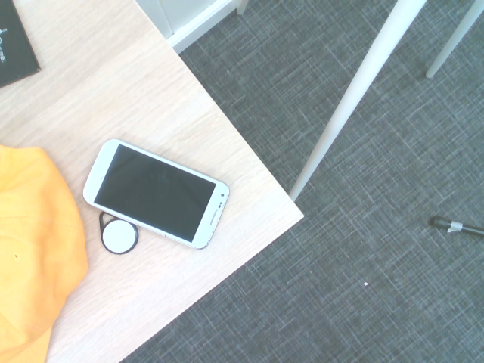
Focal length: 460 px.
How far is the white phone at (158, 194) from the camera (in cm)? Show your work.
Actual size ≈ 12.8 cm
Edges: (92, 167), (219, 220)
Apparent size = √((219 − 92)² + (220 − 167)²) = 138 px
Depth = focal length × actual size / apparent size = 460 × 12.8 / 138 = 42.7 cm
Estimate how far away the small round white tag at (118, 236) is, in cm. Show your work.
Actual size ≈ 3.6 cm
Edges: (100, 229), (135, 244)
Apparent size = √((135 − 100)² + (244 − 229)²) = 38 px
Depth = focal length × actual size / apparent size = 460 × 3.6 / 38 = 43.6 cm
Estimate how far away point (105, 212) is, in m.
0.43
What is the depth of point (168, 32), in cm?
111.4
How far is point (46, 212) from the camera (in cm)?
38.9
